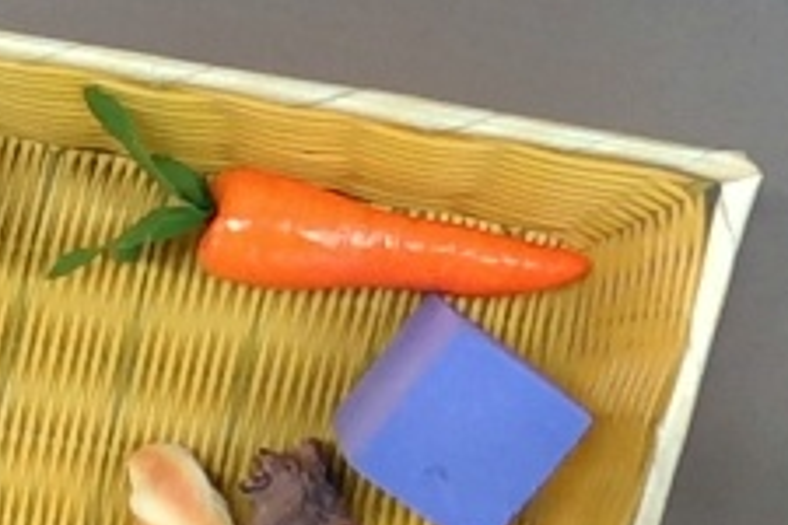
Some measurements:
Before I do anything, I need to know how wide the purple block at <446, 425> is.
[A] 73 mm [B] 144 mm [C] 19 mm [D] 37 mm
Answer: A
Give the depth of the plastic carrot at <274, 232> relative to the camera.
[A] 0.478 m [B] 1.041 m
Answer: A
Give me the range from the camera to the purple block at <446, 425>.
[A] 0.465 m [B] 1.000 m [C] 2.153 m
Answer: A
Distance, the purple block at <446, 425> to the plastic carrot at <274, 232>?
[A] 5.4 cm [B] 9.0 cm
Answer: B
